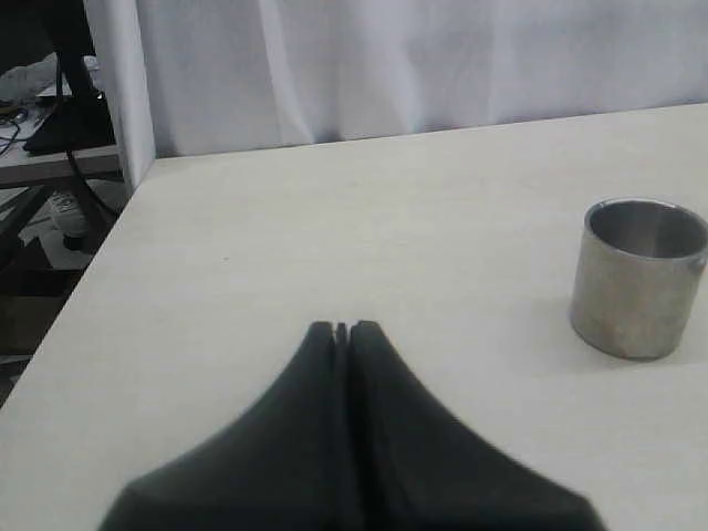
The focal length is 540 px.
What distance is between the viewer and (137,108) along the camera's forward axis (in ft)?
2.082

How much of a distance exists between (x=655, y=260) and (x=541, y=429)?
0.114 metres

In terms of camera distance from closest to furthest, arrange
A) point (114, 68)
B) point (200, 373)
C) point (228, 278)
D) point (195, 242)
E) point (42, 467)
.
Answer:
point (42, 467) < point (200, 373) < point (228, 278) < point (195, 242) < point (114, 68)

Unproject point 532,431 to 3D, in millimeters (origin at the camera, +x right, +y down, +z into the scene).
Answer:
(103, 108, 312)

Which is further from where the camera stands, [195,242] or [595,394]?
[195,242]

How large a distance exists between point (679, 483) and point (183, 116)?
0.601 metres

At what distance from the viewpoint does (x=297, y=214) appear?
0.547 meters

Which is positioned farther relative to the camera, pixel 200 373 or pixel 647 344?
pixel 200 373

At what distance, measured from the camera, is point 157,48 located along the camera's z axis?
24.19 inches

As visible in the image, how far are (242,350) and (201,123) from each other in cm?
37.0

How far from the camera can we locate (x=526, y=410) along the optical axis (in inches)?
12.73

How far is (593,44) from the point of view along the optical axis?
63.2cm

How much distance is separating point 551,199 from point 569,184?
0.117 feet

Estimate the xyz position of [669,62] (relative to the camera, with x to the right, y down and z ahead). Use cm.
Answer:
(37.3, -20.9, 64.5)

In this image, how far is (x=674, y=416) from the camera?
1.018ft

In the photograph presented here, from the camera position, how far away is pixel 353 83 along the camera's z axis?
642 mm

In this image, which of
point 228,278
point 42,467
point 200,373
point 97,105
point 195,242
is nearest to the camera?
point 42,467

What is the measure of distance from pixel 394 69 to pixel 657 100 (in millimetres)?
327

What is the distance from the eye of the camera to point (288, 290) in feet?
1.454

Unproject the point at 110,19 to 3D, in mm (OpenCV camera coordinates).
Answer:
(-250, -230, 570)

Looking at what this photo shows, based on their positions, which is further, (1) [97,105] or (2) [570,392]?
(1) [97,105]

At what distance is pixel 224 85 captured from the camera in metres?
0.641

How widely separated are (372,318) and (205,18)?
396mm
